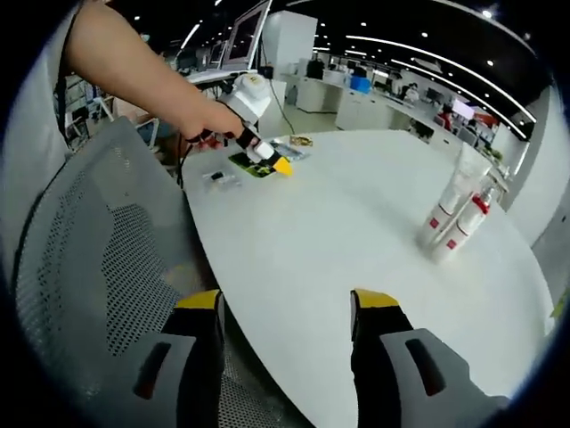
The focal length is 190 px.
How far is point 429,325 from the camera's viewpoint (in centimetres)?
16.5

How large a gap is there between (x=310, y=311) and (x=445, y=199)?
255 mm

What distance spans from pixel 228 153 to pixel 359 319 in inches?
16.59

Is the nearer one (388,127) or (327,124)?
(388,127)

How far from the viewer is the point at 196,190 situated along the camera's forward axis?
310 millimetres

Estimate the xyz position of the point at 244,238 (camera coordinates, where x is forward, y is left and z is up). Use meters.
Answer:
(0.251, 0.057, -0.038)

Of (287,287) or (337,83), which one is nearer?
(287,287)

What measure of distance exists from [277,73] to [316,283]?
4.59 m

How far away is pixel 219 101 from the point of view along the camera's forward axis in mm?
252

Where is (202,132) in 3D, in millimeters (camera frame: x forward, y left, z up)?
(263, 134, 125)

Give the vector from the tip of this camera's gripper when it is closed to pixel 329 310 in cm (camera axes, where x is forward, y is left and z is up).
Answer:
(6.1, -3.8, -5.8)

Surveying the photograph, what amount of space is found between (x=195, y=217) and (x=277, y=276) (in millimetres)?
154

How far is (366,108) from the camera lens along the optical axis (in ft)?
7.58

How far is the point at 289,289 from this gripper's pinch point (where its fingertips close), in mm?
85

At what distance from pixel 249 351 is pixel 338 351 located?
3.66 inches

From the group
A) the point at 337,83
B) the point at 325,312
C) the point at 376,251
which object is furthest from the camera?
the point at 337,83

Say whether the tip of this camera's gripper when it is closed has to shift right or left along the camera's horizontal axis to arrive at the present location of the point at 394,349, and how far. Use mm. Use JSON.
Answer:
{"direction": "right", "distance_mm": 27}

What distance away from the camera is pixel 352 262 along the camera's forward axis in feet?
0.78

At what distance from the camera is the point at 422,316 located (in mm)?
177

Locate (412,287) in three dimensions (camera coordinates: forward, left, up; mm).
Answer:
(210, -182, -111)

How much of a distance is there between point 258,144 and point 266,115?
185.1cm

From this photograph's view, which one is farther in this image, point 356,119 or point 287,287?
point 356,119

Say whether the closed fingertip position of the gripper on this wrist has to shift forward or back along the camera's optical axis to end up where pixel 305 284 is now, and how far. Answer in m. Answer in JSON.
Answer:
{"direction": "forward", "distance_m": 0.083}

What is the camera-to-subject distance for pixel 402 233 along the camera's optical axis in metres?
0.29

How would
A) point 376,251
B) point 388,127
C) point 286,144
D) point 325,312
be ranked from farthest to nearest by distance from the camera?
point 388,127 > point 286,144 > point 376,251 > point 325,312

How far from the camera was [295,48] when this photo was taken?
3149 millimetres

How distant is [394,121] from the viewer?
2356mm
